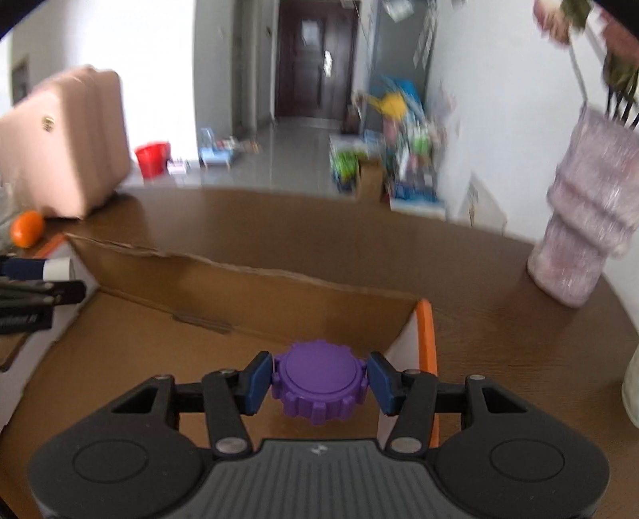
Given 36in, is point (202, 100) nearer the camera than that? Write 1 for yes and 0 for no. 0
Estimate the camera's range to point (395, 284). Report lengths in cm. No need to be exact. 29cm
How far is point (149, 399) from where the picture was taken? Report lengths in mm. 76mm
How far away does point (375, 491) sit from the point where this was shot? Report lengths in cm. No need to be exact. 4cm
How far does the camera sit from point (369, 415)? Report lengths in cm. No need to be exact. 19cm
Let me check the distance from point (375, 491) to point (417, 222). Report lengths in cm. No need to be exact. 39cm
